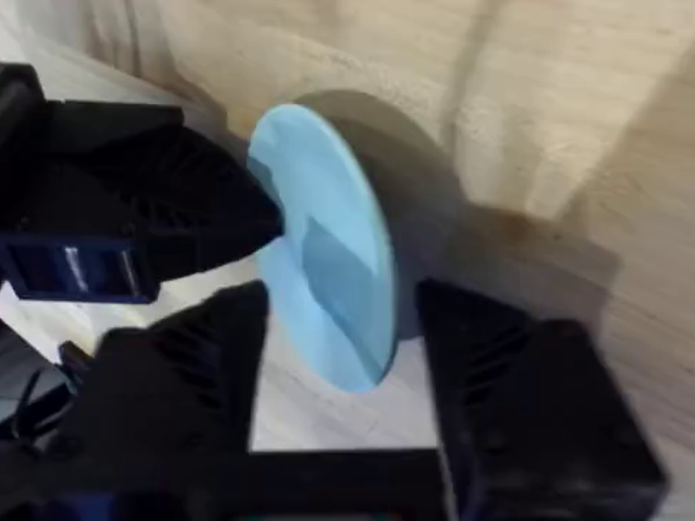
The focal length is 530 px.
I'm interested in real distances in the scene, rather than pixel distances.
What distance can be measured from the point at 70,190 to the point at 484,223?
0.152 m

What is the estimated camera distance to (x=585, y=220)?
0.168 metres

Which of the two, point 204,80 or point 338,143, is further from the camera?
point 204,80

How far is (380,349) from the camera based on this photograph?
0.187 metres

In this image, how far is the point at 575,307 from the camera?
0.600ft

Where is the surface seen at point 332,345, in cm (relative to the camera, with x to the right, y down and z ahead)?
(-0.7, 3.6, 22.3)

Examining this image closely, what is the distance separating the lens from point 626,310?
0.173 meters

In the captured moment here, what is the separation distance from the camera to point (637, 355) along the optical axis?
17.8 centimetres

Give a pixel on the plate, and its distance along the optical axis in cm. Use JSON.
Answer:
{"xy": [329, 248], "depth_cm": 21.0}

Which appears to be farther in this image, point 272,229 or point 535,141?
point 272,229

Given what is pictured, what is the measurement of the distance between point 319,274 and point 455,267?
56 mm

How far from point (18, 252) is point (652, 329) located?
216 mm

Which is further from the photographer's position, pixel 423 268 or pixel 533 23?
pixel 423 268

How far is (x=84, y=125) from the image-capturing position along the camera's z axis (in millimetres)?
224

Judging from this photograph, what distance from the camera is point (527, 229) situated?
0.180 metres

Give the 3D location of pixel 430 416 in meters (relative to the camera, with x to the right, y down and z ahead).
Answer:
(0.039, 0.073, 0.249)

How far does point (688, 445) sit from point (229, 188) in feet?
0.642

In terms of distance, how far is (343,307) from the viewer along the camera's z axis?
0.211 m
